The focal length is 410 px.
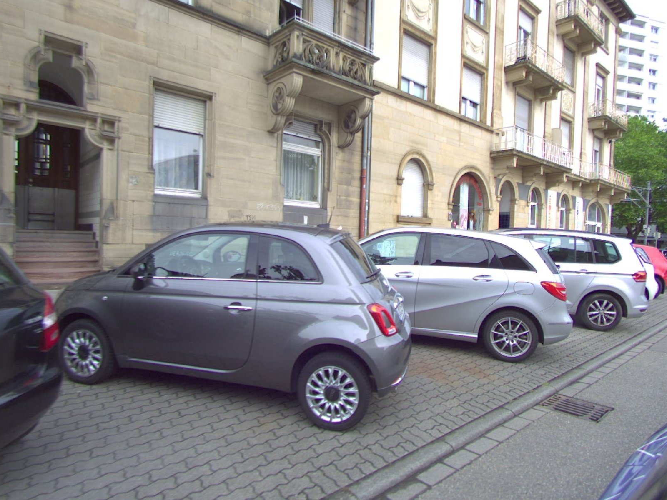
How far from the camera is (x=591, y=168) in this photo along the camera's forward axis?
23053 millimetres

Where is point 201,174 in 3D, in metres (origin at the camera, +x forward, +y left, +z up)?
(8.89, 2.89, 1.58)

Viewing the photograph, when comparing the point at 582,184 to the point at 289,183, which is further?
the point at 582,184

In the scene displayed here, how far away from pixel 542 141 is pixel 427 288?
50.1 ft

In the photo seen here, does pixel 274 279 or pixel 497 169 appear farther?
pixel 497 169

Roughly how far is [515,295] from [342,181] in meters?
6.92

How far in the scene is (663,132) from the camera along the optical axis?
6424 centimetres

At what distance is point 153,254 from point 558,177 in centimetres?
2076

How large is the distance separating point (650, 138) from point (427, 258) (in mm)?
71494

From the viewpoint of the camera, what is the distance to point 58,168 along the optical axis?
9231 millimetres

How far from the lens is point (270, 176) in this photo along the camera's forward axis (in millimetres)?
9736

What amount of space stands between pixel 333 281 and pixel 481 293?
8.87 feet

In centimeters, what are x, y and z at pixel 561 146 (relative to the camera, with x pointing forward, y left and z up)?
(2042, -1098, 482)

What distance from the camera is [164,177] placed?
347 inches

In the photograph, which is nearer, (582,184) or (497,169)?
(497,169)

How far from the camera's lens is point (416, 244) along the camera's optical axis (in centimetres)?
558

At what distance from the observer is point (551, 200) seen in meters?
20.7

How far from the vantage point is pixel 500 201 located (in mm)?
18843

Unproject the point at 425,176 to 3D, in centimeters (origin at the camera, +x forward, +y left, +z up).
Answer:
(1407, -310, 240)

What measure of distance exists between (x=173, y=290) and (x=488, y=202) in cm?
1553

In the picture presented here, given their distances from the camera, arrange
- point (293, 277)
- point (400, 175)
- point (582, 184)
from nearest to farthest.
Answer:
point (293, 277) → point (400, 175) → point (582, 184)

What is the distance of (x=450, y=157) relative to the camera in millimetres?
14717

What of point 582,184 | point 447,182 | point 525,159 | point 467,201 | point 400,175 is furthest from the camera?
point 582,184
